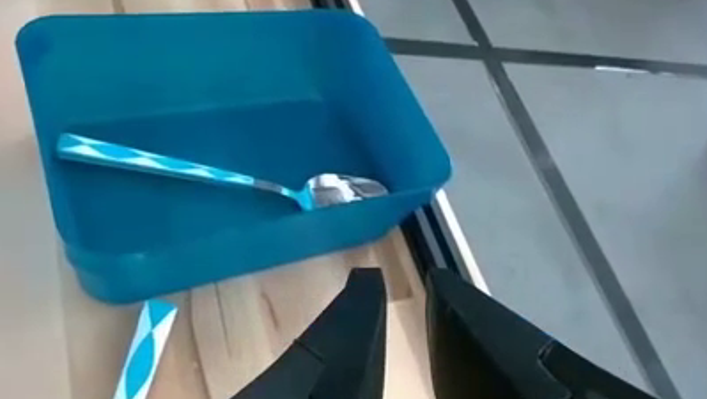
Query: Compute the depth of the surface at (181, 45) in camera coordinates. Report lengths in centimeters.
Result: around 30.1 centimeters
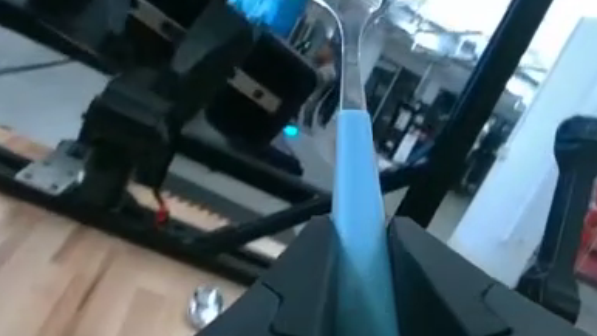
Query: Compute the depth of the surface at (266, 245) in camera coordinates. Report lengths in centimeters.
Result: around 72.8 centimeters
